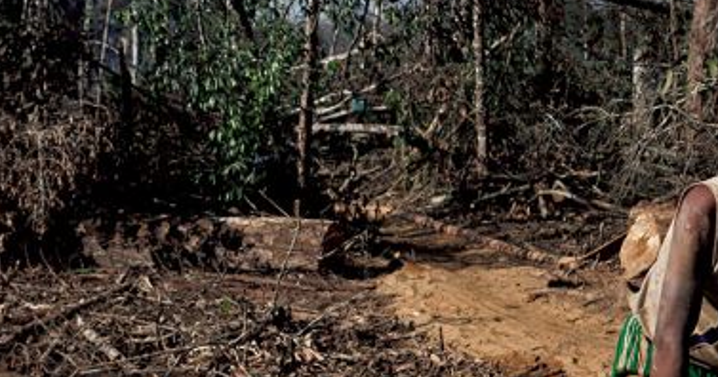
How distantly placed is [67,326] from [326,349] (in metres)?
1.59

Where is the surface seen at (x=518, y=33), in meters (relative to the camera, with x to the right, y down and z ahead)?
(1.49, -1.44, 10.75)

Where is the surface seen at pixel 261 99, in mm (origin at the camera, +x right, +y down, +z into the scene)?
(-716, -653, 8560)

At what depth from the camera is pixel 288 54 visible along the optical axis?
859cm

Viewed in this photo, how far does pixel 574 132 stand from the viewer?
34.1 feet

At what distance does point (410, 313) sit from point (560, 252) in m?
2.09

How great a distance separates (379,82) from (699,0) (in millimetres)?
3004

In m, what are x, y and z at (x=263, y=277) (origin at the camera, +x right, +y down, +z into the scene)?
(-0.67, 0.63, 8.21)

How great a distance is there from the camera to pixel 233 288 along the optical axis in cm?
787

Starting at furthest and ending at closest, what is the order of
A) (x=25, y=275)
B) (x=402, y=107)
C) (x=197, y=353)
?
1. (x=402, y=107)
2. (x=25, y=275)
3. (x=197, y=353)

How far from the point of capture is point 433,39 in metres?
10.1

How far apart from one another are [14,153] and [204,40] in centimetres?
164

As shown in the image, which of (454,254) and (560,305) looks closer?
(560,305)

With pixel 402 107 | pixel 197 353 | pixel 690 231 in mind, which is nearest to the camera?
pixel 690 231

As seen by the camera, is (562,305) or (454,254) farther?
(454,254)

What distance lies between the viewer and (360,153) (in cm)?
1166

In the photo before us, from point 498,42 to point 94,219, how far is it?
431cm

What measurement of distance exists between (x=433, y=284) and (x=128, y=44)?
30.7 meters

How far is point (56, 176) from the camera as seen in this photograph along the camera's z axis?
799cm

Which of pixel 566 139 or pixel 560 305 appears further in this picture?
pixel 566 139

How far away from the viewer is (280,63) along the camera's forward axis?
8.49 m

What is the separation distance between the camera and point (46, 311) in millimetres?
7167

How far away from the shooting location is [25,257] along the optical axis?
26.9 feet
